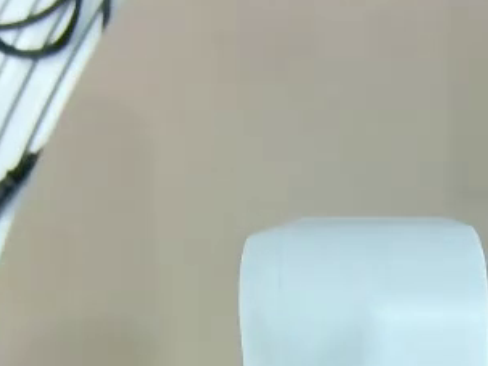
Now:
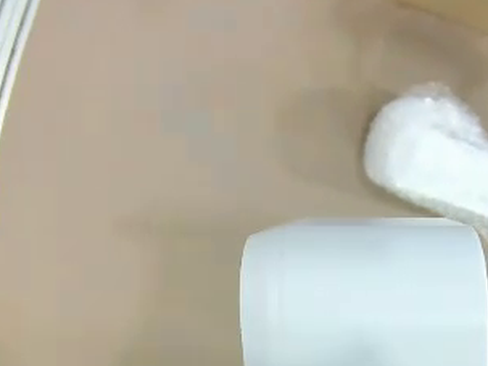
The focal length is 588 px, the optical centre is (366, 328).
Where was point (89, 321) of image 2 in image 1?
[170, 294]
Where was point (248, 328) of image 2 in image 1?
moved
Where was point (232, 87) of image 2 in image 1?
[465, 31]
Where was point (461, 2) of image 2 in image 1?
out of view
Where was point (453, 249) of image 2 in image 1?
moved
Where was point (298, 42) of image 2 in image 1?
out of view
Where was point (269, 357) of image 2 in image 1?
moved
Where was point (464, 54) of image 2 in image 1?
out of view
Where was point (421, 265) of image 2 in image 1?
moved
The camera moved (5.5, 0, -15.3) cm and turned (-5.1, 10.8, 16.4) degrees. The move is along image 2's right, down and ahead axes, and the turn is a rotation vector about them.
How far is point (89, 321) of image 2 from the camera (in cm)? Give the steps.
Same point in image 1: (170, 294)
Lens distortion: too large to triangulate
Depth ≈ 43.4 cm
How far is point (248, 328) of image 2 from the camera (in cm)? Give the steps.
Same point in image 1: it moved, so can't triangulate
Depth ≈ 10.0 cm
